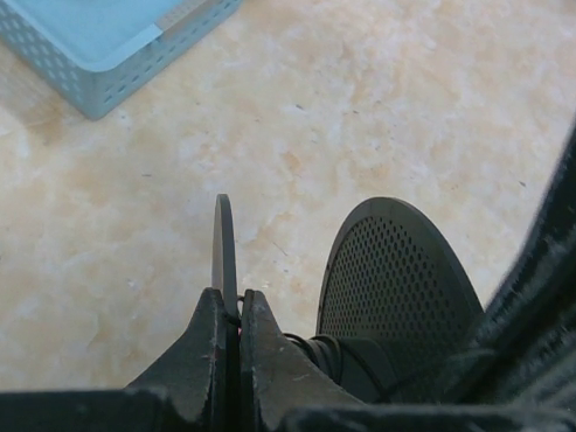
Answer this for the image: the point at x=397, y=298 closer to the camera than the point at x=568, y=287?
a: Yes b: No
b
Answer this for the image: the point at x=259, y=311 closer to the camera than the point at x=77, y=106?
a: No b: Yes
b
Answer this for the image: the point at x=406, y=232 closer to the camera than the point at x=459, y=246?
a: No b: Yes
b
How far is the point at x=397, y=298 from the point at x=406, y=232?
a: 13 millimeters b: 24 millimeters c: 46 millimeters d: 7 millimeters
b
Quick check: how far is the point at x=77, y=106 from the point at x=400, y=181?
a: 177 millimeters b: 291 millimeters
b
